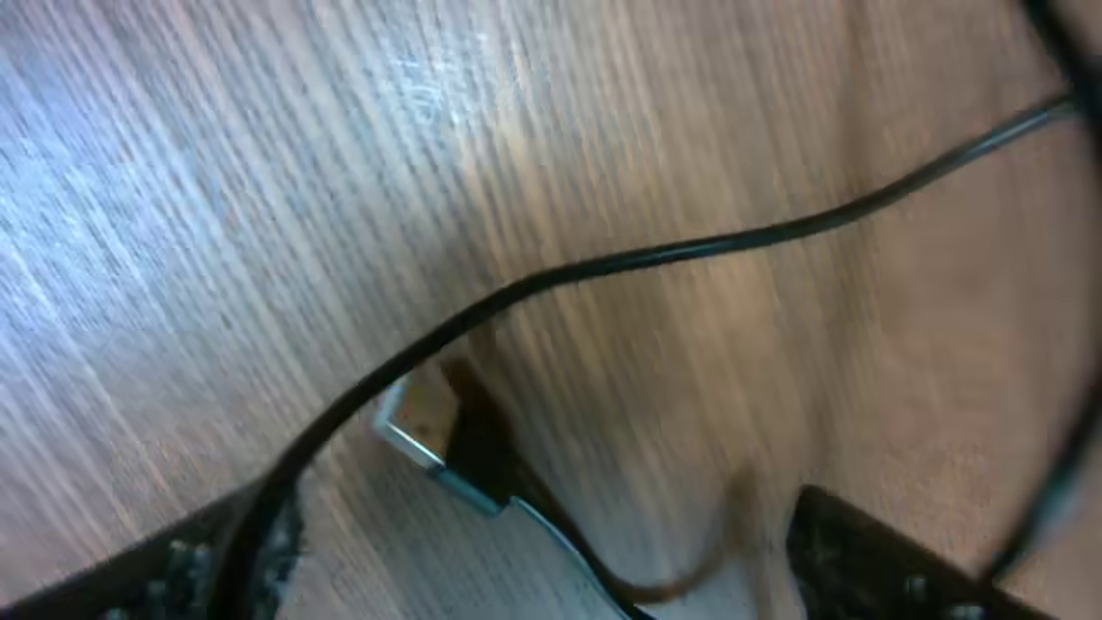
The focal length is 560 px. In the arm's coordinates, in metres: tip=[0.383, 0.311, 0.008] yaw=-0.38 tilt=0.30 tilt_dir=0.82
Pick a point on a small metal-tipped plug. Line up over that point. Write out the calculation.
Small metal-tipped plug: pixel (427, 438)
Going straight down, the gripper lands at: (537, 462)
Gap right in the image ~ -0.020 m
Gap up in the image ~ 0.012 m
Image right, in the arm's axes = (cos(yaw), sin(yaw)) = (cos(-0.38), sin(-0.38)) = (0.929, -0.371)
Image up, in the arm's axes = (-sin(yaw), cos(yaw)) = (0.371, 0.929)
Move = gap right * image right + gap up * image up = -0.020 * (0.929, -0.371) + 0.012 * (0.371, 0.929) = (-0.014, 0.019) m
New position = tip + move = (0.383, 0.311) + (-0.014, 0.019) = (0.369, 0.330) m
Distance to move = sqrt((-0.014)**2 + 0.019**2) = 0.024 m
Already lined up (within 0.02 m)? 0.024 >= 0.02, so no
